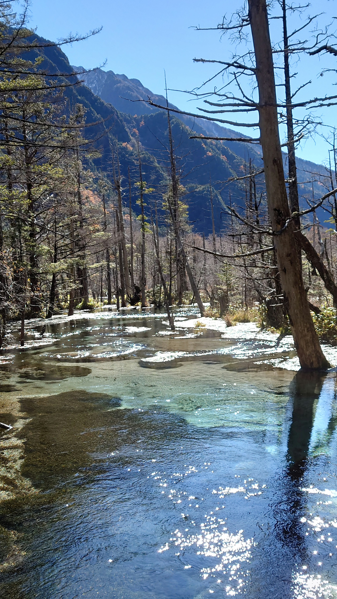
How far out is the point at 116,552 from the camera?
2.85 metres

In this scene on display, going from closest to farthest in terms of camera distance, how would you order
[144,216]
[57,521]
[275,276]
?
1. [57,521]
2. [275,276]
3. [144,216]

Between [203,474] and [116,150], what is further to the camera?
[116,150]

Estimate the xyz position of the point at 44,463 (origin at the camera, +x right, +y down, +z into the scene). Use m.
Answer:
(-1.32, 1.77, 4.46)

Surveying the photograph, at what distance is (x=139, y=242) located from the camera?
2717 inches

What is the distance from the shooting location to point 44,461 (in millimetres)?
4501

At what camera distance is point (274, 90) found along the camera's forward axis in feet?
23.4

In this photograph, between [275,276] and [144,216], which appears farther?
[144,216]

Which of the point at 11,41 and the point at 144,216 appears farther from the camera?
the point at 144,216

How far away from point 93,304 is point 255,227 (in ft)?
104

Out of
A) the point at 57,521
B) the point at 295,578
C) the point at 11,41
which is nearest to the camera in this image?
the point at 295,578

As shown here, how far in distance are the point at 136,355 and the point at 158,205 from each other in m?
50.7

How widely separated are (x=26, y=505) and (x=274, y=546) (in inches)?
84.0

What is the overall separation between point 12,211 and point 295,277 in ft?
50.5

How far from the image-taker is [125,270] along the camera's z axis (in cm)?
4366

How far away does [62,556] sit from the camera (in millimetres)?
2837

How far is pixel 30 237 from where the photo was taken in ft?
71.7

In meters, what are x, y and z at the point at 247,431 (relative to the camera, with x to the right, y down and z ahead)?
(1.02, 1.71, 5.21)

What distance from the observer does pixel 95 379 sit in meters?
8.77

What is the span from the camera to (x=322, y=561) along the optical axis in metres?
2.57

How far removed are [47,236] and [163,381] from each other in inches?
765

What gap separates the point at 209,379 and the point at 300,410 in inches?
103

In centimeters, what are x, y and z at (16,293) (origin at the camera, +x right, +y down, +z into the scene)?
(-523, -14, 1504)
